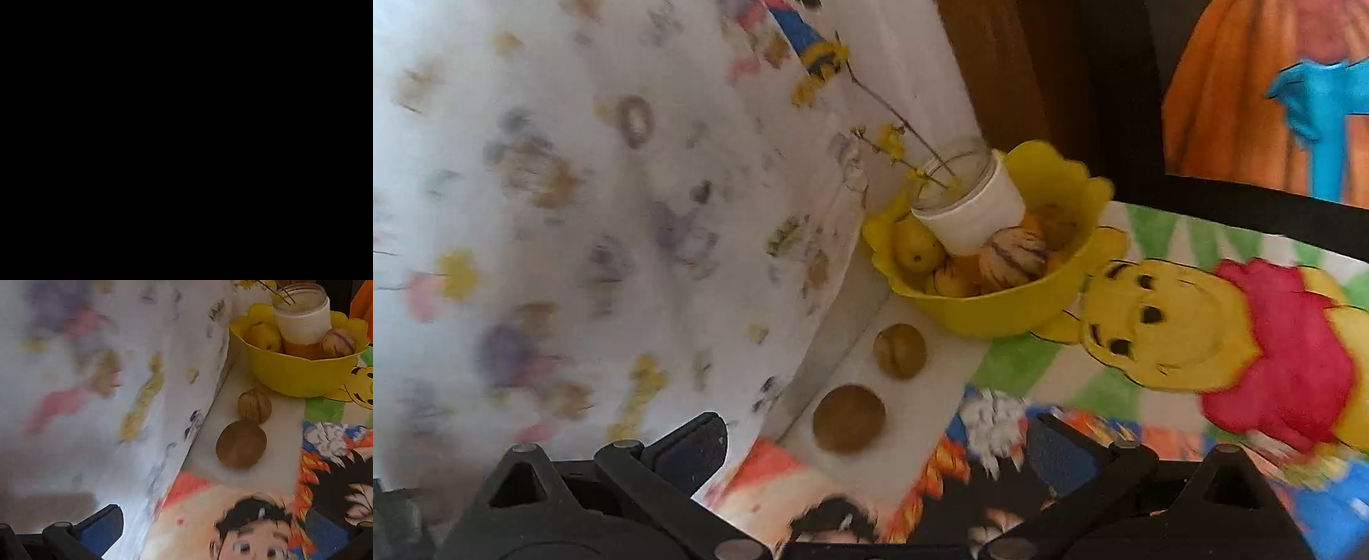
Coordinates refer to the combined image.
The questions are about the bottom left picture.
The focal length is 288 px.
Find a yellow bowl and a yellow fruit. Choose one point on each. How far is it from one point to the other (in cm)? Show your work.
Yellow bowl: pixel (304, 370), depth ≈ 35.6 cm
Yellow fruit: pixel (263, 335), depth ≈ 38.9 cm
Offset in the image plane ≈ 7.6 cm
Depth offset = 38.9 − 35.6 = 3.3 cm
Straight-line distance = √(offset in the image plane² + depth offset²) = √(7.6² + 3.3²) = 8.3 cm
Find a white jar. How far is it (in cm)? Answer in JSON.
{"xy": [304, 317], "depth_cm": 33.9}
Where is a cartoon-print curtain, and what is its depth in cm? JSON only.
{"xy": [56, 324], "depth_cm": 10.8}
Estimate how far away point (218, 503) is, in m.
0.318
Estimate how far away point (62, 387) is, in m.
0.120
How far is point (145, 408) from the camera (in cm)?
19.5
